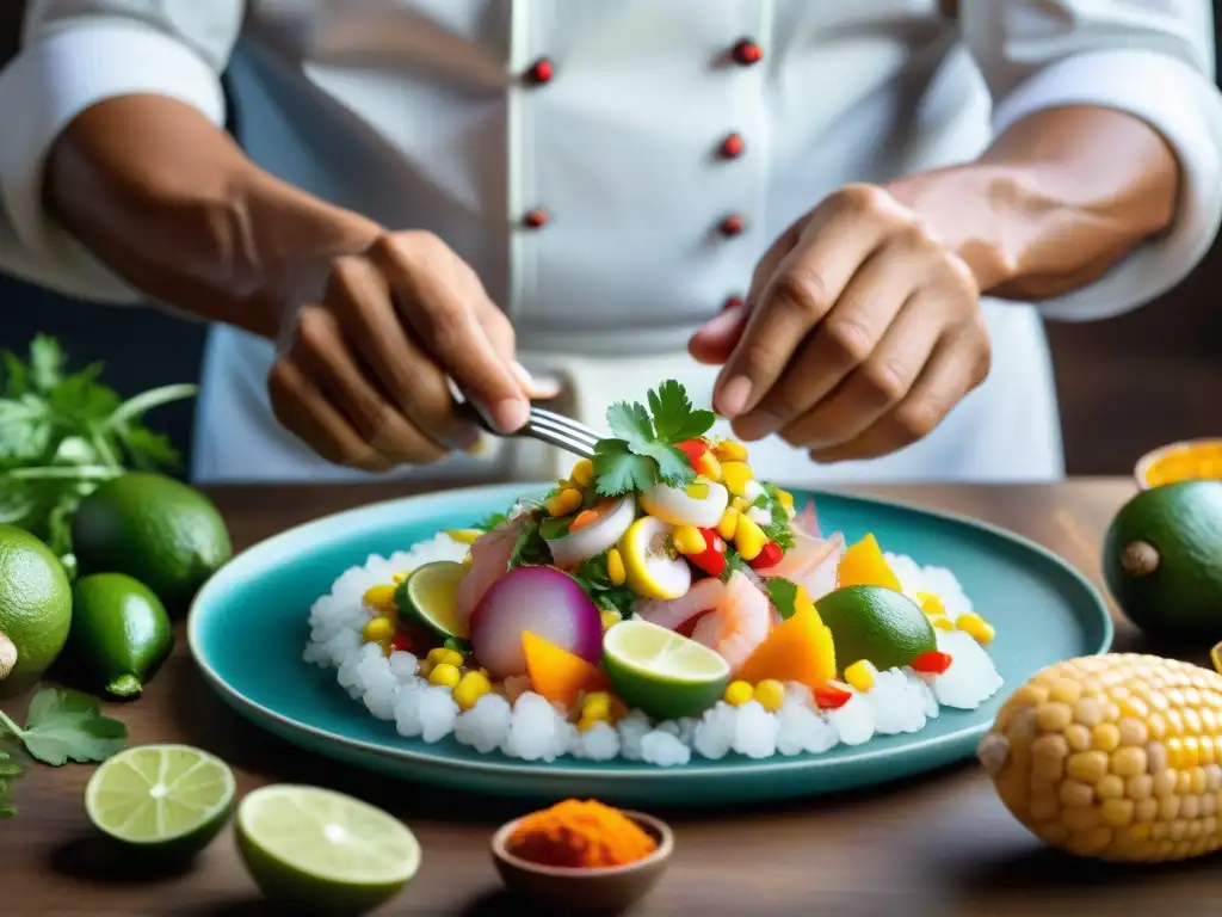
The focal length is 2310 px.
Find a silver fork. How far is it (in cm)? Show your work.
Position in the image: (541, 428)
Edges: (455, 401), (597, 442)
Size in pixels = sqrt((597 - 455)^2 + (442 - 401)^2) = 148 px
Actual size: about 5.7 cm
Distance from the camera = focal length * actual size / size in pixels = 2310 * 5.7 / 148 = 89.0 cm
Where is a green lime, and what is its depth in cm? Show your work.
Position in the image: (152, 536)
Edges: (76, 512), (229, 558)
Size in pixels = sqrt((229 - 76)^2 + (558 - 512)^2) = 160 px
Actual size: about 6.3 cm
Distance from the camera = focal length * actual size / size in pixels = 2310 * 6.3 / 160 = 91.0 cm
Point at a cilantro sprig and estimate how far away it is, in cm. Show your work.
Position in the image: (649, 442)
Edges: (598, 491), (691, 400)
Size in pixels = sqrt((691 - 598)^2 + (491 - 400)^2) = 130 px
Actual size: about 4.6 cm
Distance from the camera = focal length * actual size / size in pixels = 2310 * 4.6 / 130 = 81.7 cm
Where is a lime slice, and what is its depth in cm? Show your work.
Position in the image: (161, 799)
Edges: (85, 798), (233, 799)
Size in pixels = sqrt((233 - 85)^2 + (799 - 798)^2) = 148 px
Actual size: about 4.5 cm
Distance from the camera = focal length * actual size / size in pixels = 2310 * 4.5 / 148 = 70.2 cm
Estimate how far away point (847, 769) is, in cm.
72.3
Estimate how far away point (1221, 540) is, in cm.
86.1
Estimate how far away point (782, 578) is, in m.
0.82
